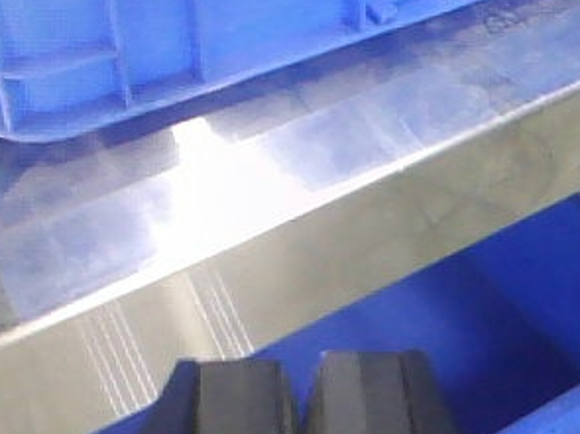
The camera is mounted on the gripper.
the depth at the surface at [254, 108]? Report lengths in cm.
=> 33.4 centimeters
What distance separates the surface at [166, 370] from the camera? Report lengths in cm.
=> 28.6 centimeters
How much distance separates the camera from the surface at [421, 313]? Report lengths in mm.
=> 838 millimeters
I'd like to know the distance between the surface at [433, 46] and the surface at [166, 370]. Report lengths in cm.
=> 15.4 centimeters
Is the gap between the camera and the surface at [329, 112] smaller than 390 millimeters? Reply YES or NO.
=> YES
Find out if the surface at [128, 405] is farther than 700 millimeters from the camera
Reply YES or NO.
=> NO
